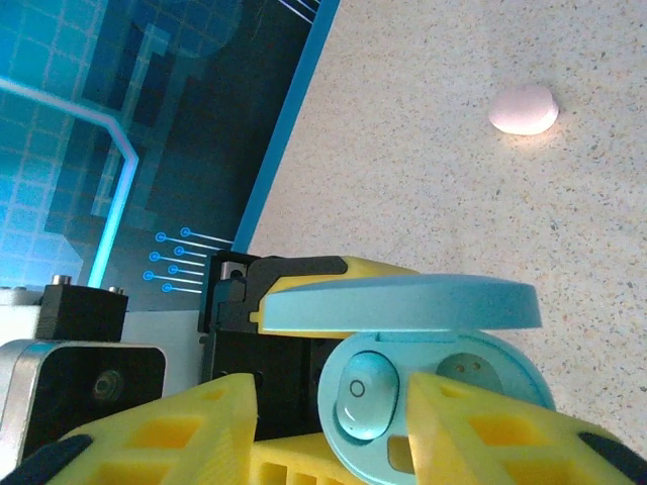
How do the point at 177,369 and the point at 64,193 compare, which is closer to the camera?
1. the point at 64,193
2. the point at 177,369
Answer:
2. the point at 177,369
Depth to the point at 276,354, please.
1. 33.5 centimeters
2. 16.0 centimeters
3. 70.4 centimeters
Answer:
2. 16.0 centimeters
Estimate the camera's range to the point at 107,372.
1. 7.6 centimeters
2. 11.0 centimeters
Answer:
2. 11.0 centimeters
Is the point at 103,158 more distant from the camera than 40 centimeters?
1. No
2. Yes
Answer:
2. Yes
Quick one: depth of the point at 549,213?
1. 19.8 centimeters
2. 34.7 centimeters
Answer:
2. 34.7 centimeters
